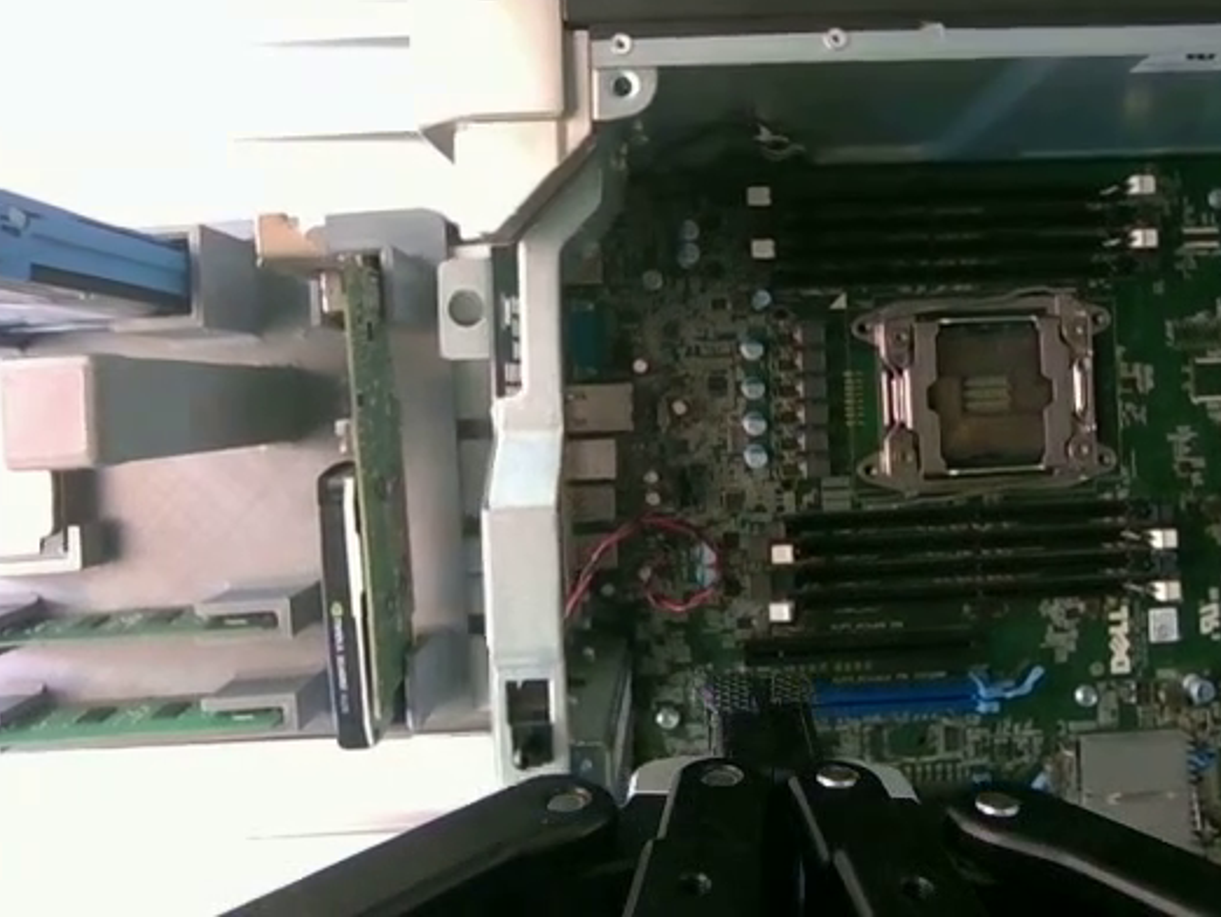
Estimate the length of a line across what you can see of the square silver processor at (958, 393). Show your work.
Real size ≈ 8.4 cm
Edge pixels: (880, 396), (1093, 389)
Apparent size = √((1093 − 880)² + (396 − 389)²) = 213 px
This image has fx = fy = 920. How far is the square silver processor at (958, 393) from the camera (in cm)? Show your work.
Depth = focal length × real size / apparent size = 920 × 8.4 / 213 = 36.3 cm
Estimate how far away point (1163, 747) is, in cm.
35.6
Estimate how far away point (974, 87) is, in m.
0.267
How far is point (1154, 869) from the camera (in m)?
0.088
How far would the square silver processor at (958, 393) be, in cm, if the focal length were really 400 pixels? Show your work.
Depth = focal length × real size / apparent size = 400 × 8.4 / 213 = 15.8 cm
